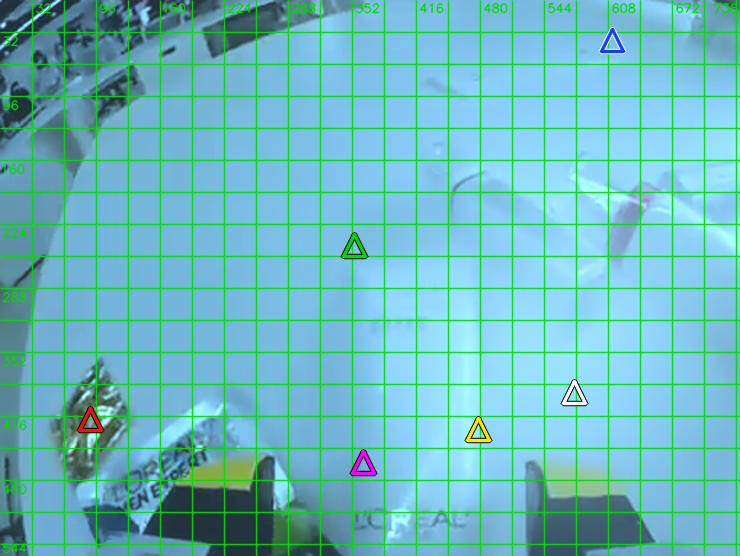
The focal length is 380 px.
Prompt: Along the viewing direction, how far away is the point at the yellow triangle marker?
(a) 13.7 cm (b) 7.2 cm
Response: (a)

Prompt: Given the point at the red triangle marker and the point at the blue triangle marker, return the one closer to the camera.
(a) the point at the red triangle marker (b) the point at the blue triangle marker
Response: (a)

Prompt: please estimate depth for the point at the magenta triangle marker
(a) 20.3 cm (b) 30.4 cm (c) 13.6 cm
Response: (c)

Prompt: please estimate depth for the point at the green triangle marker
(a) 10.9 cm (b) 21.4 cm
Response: (b)

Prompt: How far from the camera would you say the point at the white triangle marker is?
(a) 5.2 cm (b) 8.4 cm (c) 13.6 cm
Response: (c)

